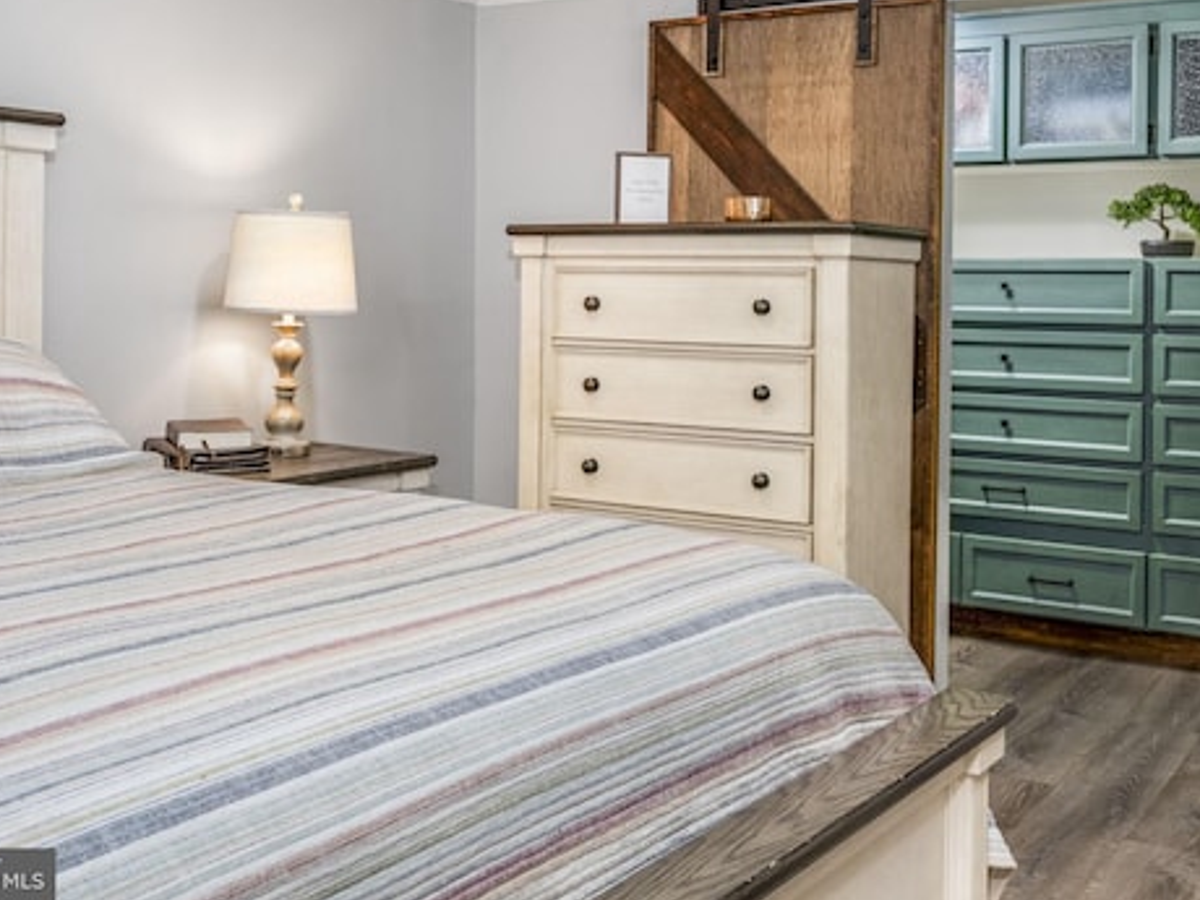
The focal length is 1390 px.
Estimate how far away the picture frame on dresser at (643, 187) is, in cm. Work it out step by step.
Edge pixels: (643, 152), (643, 223)
Physical size ≈ 21.1 cm
Size in the image = 223 − 152 = 71 px
Distance = focal length × physical size / size in the image = 1390 × 21.1 / 71 = 413.1 cm
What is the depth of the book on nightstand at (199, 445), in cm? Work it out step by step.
Edge pixels: (143, 445), (267, 446)
Physical size ≈ 30.4 cm
Size in the image = √((267 − 143)² + (446 − 445)²) = 124 px
Distance = focal length × physical size / size in the image = 1390 × 30.4 / 124 = 340.8 cm
